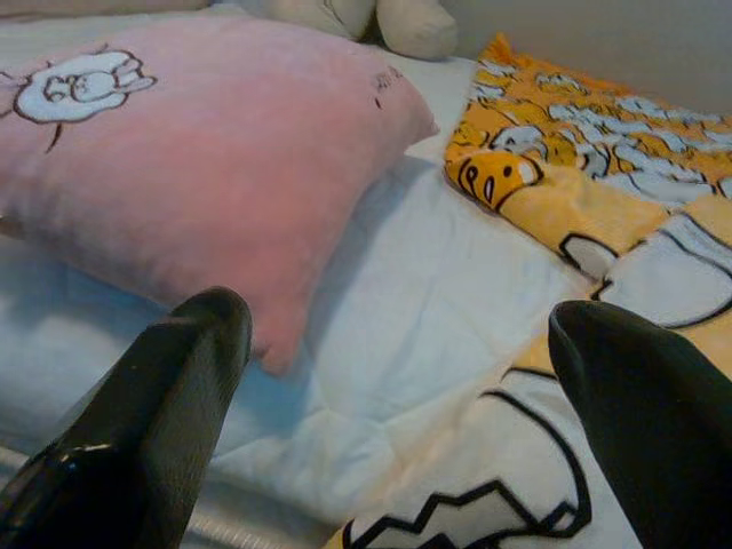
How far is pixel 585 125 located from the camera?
79.1 cm

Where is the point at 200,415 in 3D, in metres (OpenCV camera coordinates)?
(-0.026, 0.023, 0.074)

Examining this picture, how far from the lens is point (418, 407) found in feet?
0.942

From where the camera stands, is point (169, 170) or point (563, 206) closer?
point (169, 170)

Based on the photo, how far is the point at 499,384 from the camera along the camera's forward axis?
28.4cm

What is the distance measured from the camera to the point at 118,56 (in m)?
0.309

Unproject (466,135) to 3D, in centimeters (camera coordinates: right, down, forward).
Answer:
(13.9, -19.0, 64.6)

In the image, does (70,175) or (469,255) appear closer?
(70,175)

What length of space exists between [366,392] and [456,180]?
311 millimetres

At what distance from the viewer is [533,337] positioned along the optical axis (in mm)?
325

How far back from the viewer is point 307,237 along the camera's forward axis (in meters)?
0.275

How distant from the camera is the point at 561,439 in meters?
0.252

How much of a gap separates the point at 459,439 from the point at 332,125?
0.220 meters

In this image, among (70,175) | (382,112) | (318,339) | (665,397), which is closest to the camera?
(665,397)

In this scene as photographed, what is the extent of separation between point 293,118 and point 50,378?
22.4cm

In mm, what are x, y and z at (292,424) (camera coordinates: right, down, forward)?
(-44, 92, 281)

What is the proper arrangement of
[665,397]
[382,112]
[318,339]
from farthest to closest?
[382,112]
[318,339]
[665,397]

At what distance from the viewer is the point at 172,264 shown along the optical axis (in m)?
0.241

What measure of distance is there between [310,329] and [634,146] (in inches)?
26.35

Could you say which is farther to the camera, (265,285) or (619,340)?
(265,285)

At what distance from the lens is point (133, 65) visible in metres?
0.302

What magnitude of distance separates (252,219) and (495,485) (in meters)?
0.192

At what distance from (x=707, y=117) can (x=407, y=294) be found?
3.516 ft
